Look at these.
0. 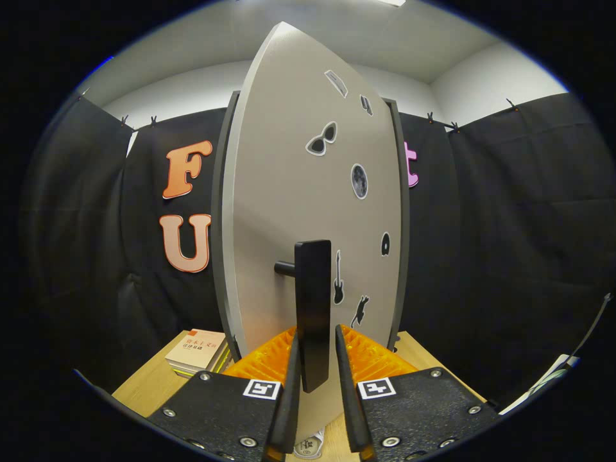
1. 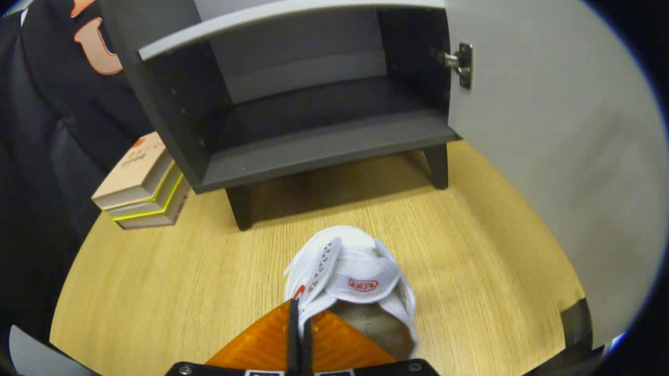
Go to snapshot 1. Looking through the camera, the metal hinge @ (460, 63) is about 212 mm away.
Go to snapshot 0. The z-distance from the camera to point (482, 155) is 748 mm.
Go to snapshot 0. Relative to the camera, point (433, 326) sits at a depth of 836 mm.
